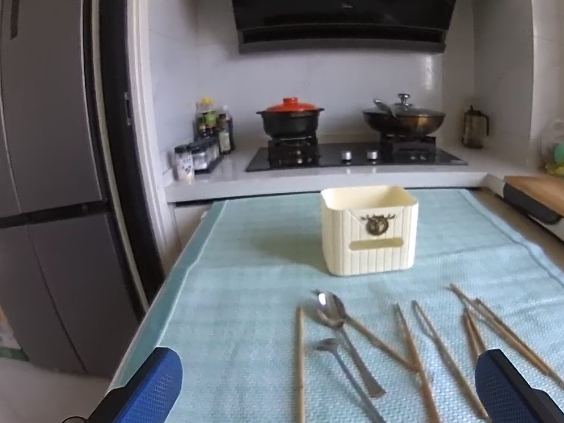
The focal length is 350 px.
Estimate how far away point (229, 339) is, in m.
0.479
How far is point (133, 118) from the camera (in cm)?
82.7
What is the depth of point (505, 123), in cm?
123.2
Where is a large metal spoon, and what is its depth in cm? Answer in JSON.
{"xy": [330, 310], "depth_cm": 50.9}
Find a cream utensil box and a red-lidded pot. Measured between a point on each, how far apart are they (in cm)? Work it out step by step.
Cream utensil box: pixel (368, 222), depth ≈ 58.1 cm
Red-lidded pot: pixel (293, 117), depth ≈ 115.9 cm
Gap across the image ≈ 45.8 cm
Depth gap = 115.9 - 58.1 = 57.8 cm
Total distance = sqrt(gap across the image^2 + depth gap^2) = sqrt(45.8^2 + 57.8^2) = 73.7 cm
